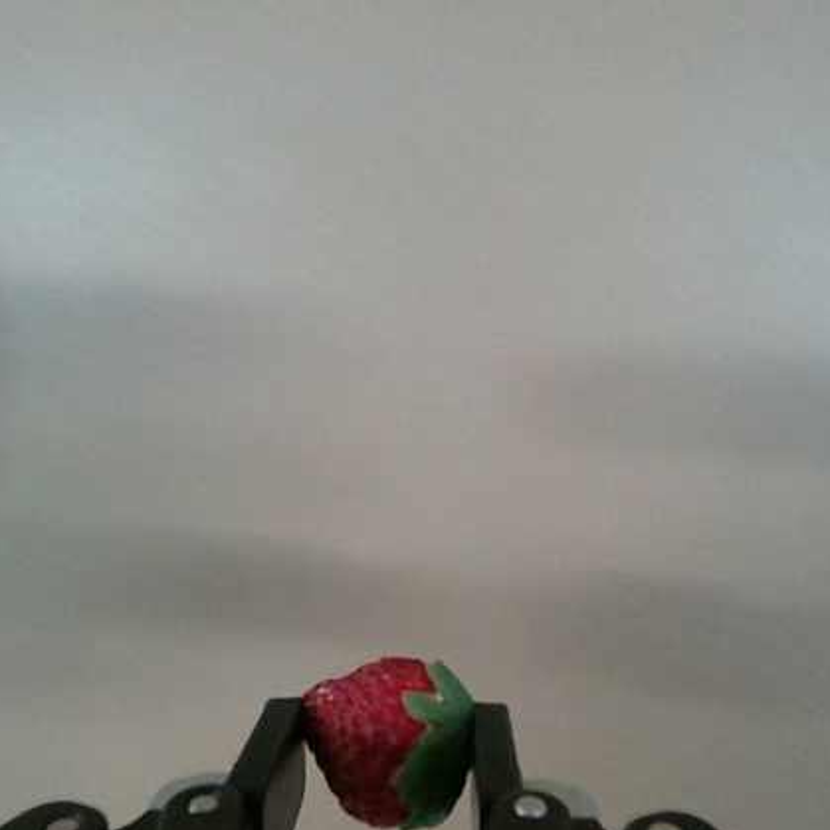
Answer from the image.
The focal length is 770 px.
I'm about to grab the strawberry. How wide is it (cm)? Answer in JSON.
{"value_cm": 3}

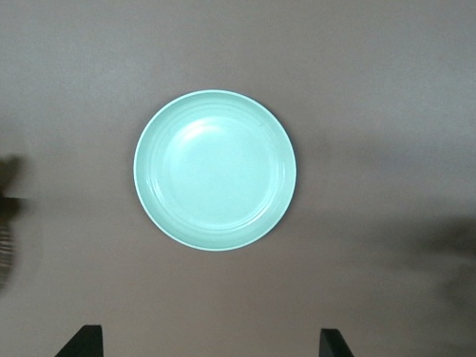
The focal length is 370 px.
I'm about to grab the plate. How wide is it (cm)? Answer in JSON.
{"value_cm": 20}

